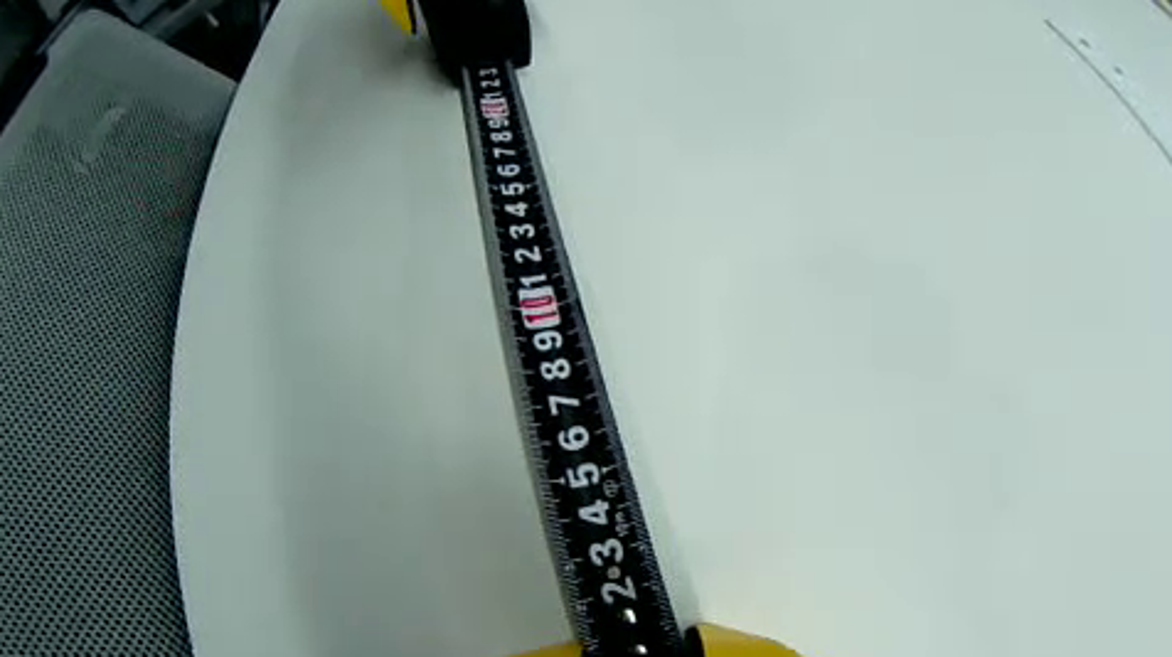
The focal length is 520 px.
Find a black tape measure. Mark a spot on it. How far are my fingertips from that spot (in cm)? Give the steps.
Where the fingertips would meet: at (662, 629), depth ≈ 12.5 cm
Black tape measure: at (606, 569), depth ≈ 11.9 cm
Forward = object depth - fingertip depth = 11.9 - 12.5 = -0.6 cm
Right of the fingertips ≈ -1.4 cm
Down from the fingertips ≈ -1.9 cm
Total distance = sqrt(forward^2 + right^2 + down^2) = sqrt((-0.6)^2 + (-1.4)^2 + (-1.9)^2) = 2.4 cm
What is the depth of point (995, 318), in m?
0.151
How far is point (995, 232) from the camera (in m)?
0.162
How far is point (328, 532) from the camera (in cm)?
13.8
